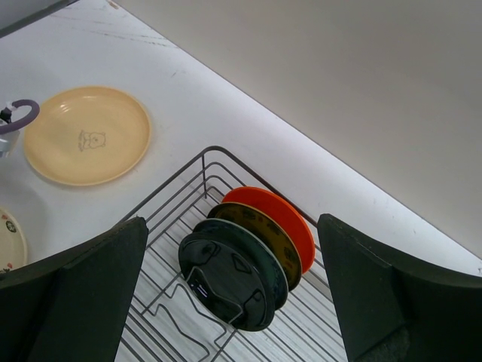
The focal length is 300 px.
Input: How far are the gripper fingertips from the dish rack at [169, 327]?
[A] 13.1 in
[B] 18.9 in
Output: [A] 13.1 in
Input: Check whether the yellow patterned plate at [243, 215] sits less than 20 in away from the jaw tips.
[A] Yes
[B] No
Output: [A] Yes
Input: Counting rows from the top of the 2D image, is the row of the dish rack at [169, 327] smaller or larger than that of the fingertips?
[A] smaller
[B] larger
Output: [B] larger
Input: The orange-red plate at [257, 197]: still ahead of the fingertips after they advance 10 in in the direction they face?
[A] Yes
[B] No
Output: [B] No
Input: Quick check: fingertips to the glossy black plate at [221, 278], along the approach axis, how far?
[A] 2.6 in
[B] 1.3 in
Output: [A] 2.6 in
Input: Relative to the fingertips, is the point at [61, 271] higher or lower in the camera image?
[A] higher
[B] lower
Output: [B] lower
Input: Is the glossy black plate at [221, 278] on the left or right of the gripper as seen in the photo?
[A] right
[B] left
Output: [B] left
